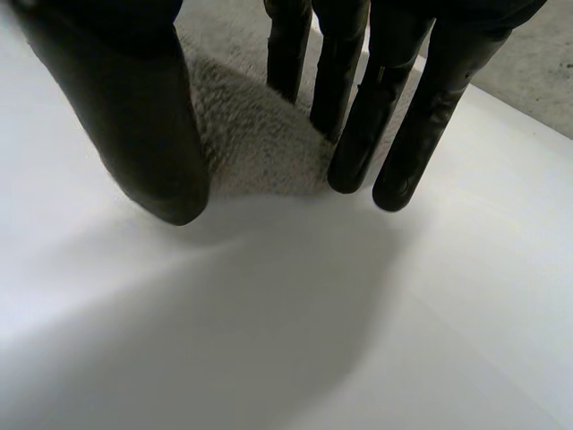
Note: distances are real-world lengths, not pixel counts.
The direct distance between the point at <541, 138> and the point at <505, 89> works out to 131 mm.
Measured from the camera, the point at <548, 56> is 497 mm away.
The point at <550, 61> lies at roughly 497 mm from the camera.
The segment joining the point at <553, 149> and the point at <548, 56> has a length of 164 mm.
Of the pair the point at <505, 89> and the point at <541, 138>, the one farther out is the point at <505, 89>.
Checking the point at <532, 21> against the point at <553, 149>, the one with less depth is the point at <553, 149>.
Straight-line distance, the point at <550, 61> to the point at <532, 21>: 63 mm.
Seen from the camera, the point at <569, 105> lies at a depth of 497 mm.
